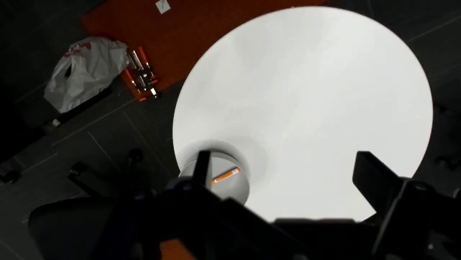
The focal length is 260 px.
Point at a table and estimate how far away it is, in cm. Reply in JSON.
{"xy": [306, 83], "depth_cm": 57.6}
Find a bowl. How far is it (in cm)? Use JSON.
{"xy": [234, 191], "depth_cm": 65.8}
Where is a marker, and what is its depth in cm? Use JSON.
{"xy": [226, 175], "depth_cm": 63.8}
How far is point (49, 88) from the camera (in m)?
1.043
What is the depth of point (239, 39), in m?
0.537
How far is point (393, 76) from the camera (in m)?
0.572
